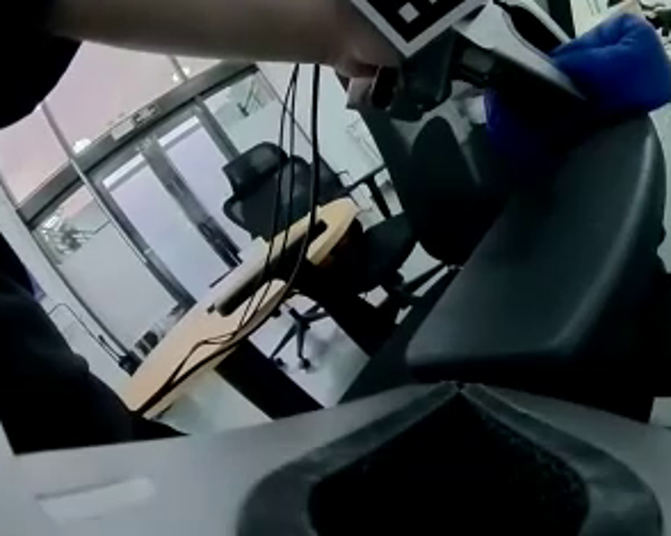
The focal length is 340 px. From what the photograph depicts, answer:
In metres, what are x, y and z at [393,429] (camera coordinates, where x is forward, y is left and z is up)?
(0.085, -0.013, -0.041)

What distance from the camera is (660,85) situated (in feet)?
0.441

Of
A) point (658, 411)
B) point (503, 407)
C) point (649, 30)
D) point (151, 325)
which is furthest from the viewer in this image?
point (151, 325)

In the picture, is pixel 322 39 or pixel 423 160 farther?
pixel 423 160

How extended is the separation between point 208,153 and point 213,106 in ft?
2.055

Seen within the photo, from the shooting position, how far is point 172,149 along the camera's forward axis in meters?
4.290

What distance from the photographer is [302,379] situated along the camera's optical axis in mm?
2057

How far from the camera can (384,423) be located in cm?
8.8

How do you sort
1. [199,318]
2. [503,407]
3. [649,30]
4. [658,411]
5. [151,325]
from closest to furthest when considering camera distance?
1. [503,407]
2. [649,30]
3. [658,411]
4. [199,318]
5. [151,325]

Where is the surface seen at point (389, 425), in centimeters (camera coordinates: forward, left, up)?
(8.7, -1.2, -4.1)

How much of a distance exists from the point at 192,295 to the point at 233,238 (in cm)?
86.7

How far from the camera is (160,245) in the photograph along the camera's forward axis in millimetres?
4381

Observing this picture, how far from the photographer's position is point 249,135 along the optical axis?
4.516 metres

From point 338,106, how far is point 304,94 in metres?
0.546

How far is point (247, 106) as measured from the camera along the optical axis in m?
4.451

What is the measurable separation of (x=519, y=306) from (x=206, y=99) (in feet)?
16.555

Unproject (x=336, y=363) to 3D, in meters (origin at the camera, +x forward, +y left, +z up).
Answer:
(1.937, 0.007, -0.521)

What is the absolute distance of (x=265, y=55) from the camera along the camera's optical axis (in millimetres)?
200

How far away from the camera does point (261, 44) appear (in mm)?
190

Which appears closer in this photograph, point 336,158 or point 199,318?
point 199,318

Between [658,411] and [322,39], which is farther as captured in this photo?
[658,411]

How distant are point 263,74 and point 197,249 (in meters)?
2.418

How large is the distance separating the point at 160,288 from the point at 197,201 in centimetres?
112.8
